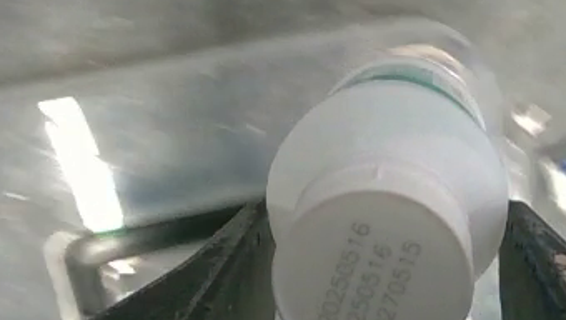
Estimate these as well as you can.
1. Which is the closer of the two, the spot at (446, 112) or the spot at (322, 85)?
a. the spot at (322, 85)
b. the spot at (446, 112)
b
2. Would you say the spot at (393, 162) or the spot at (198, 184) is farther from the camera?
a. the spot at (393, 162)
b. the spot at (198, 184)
b
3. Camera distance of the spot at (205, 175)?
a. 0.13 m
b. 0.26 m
b
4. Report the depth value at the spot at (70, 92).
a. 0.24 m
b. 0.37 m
a
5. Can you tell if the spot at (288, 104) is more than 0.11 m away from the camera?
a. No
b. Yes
b
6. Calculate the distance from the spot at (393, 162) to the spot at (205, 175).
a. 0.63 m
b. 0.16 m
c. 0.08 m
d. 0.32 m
b
